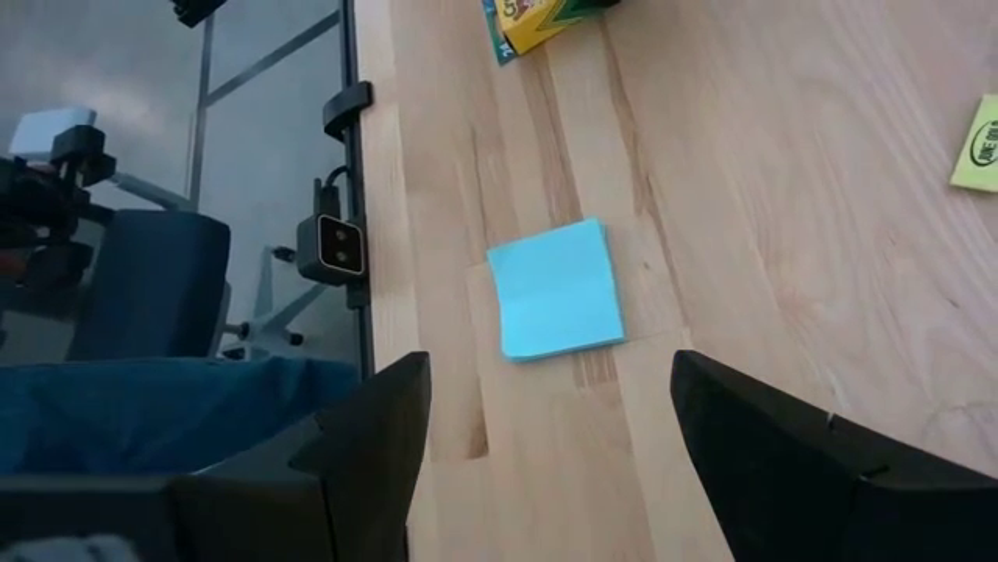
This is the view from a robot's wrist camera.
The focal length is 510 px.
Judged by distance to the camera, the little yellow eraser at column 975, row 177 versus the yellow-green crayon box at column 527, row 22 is closer.
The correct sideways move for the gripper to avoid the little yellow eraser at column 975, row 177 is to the left.
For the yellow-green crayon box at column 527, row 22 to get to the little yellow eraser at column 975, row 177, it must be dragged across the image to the right.
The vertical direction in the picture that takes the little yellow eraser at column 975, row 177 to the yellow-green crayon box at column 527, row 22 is up.
